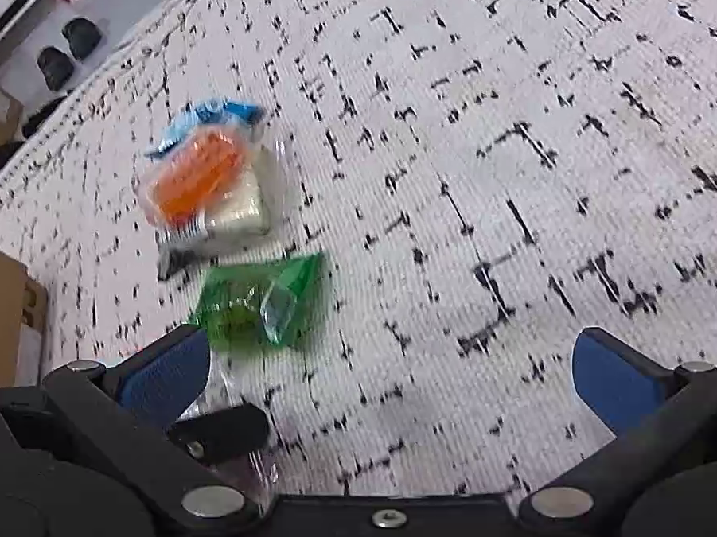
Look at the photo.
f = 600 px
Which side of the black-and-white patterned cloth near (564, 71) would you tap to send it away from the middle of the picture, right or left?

left

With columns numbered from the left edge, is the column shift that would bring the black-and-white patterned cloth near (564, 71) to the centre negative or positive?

negative

